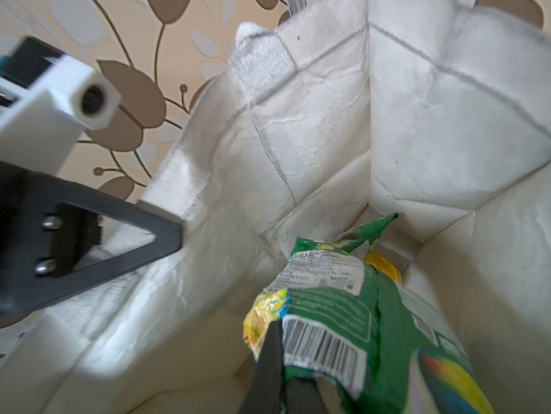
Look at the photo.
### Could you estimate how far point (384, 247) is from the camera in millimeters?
331

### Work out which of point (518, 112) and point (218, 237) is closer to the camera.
point (518, 112)

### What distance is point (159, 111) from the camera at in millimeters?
490

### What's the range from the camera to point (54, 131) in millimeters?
151

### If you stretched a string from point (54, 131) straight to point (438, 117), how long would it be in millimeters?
240

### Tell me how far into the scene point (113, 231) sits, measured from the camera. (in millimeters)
149

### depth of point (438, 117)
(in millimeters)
137

